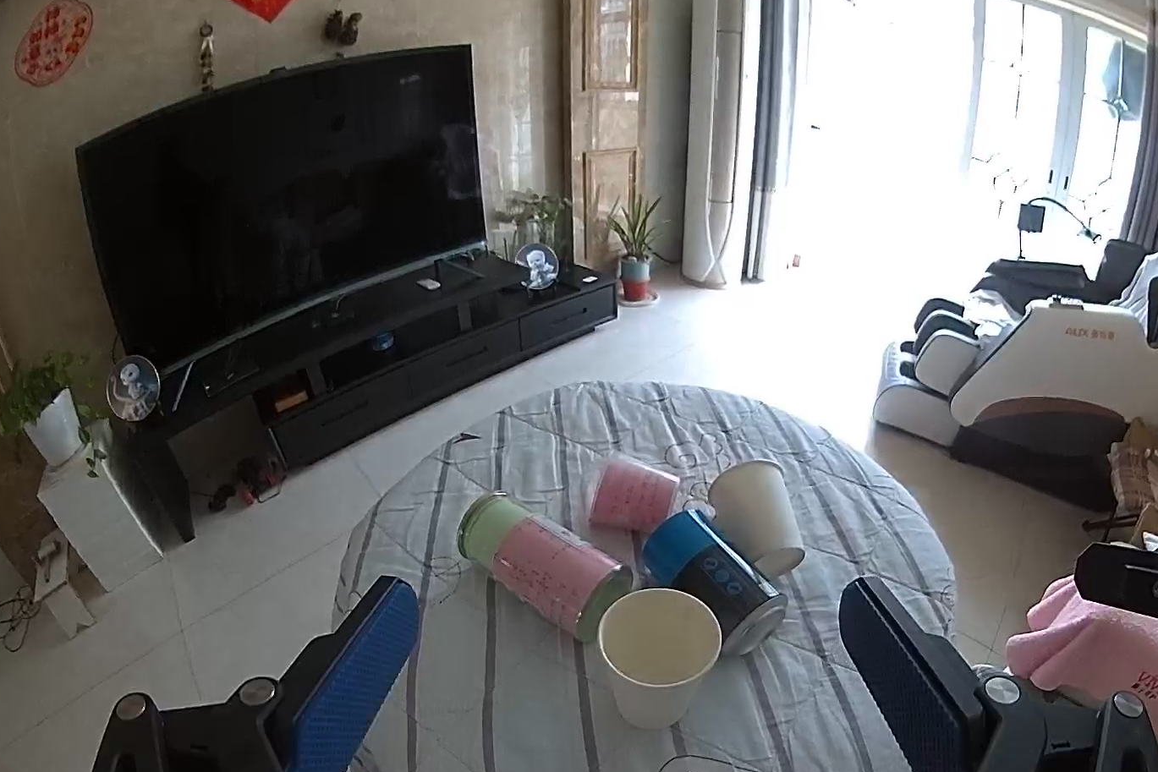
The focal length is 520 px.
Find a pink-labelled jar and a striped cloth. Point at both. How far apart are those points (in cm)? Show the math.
Pink-labelled jar: at (634, 495), depth ≈ 44.2 cm
Striped cloth: at (502, 762), depth ≈ 29.2 cm
Gap in the image plane ≈ 19.0 cm
Depth gap = 44.2 - 29.2 = 15.0 cm
Distance = √(gap in the image plane² + depth gap²) = √(19.0² + 15.0²) = 24.2 cm
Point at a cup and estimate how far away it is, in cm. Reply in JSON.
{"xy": [658, 640], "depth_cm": 30.2}
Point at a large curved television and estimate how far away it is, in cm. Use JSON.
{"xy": [244, 205], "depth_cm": 118.7}
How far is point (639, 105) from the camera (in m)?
2.210
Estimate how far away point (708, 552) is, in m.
0.376
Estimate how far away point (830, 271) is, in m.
3.103
